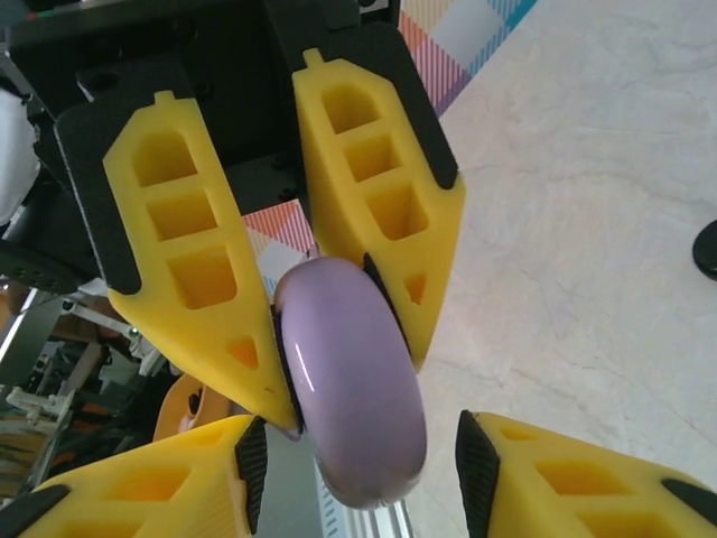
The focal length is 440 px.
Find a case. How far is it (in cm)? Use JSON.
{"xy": [352, 409], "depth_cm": 6.7}
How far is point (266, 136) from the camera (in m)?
0.12
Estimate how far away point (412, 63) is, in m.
0.09
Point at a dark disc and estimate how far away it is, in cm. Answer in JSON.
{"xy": [708, 249], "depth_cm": 29.7}
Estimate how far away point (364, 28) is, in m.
0.09
